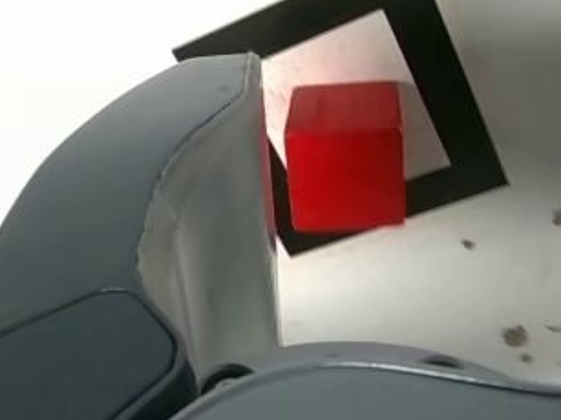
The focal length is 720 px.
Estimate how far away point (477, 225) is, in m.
0.29
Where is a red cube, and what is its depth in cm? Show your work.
Position in the image: (342, 132)
Edge pixels: (340, 84), (348, 230)
Apparent size = sqrt((348 - 340)^2 + (230 - 84)^2) = 146 px
True size ≈ 5.4 cm
Depth = focal length * true size / apparent size = 720 * 5.4 / 146 = 26.6 cm
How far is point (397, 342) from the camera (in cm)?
32.8
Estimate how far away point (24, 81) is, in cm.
29.0
